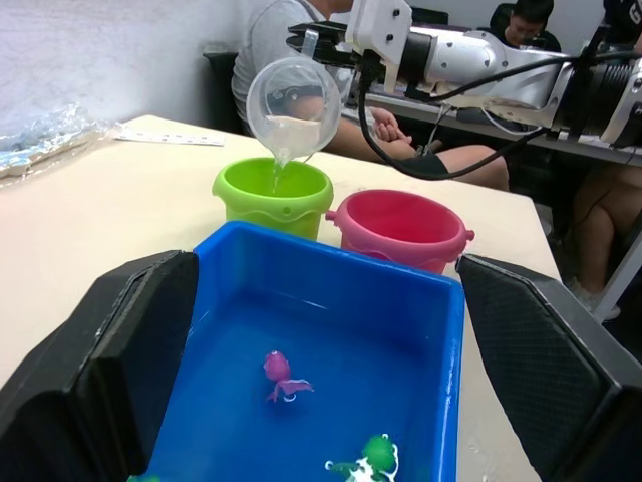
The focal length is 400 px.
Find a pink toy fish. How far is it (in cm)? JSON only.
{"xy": [277, 367], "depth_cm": 27.7}
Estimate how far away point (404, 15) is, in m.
0.32
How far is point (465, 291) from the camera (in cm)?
9.6
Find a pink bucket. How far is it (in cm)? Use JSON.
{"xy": [426, 231], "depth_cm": 39.3}
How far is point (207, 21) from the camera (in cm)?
87.9
